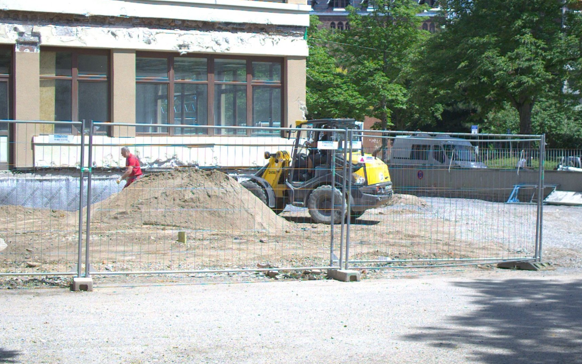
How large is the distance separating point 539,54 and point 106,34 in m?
17.7

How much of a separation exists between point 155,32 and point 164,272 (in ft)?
64.2

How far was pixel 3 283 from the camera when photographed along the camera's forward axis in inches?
568

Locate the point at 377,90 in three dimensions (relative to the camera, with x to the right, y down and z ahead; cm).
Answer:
(426, -446, 5751)

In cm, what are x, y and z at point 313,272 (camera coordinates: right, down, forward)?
(31, 124, 1603)

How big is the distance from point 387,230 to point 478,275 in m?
9.03

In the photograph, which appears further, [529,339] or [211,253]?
[211,253]

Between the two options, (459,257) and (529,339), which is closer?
(529,339)

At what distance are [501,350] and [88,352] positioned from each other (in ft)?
11.3

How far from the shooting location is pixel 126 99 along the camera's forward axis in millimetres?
34370

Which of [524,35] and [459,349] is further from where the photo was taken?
[524,35]

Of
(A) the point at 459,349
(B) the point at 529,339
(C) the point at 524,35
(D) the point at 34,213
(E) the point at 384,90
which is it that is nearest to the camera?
(A) the point at 459,349

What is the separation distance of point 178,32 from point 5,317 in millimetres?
23901

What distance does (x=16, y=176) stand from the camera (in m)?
32.9

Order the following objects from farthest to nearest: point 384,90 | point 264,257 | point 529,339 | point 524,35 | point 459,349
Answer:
1. point 384,90
2. point 524,35
3. point 264,257
4. point 529,339
5. point 459,349

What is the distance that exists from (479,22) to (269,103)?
15233 mm

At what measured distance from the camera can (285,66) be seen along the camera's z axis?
3703 cm

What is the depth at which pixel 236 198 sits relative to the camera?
25.0m

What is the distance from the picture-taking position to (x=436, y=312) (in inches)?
486

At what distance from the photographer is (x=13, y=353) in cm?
948

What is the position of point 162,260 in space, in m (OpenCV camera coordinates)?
(-1.97, 1.21, 17.95)

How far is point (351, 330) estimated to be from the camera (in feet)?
36.2

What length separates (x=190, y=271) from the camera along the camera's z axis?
16.2 metres
